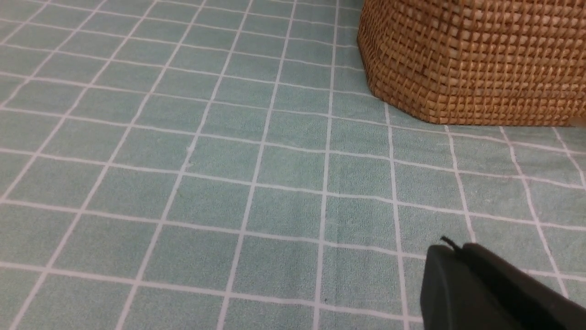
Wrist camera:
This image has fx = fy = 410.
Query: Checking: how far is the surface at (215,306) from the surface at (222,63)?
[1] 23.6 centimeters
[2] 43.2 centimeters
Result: [1] 23.6 centimeters
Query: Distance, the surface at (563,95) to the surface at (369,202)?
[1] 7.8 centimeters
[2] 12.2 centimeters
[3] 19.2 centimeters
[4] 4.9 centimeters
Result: [3] 19.2 centimeters
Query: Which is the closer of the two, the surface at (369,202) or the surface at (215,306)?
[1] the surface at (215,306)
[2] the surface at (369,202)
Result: [1] the surface at (215,306)
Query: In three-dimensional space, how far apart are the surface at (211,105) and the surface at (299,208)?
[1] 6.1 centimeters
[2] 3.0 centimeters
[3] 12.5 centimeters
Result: [3] 12.5 centimeters
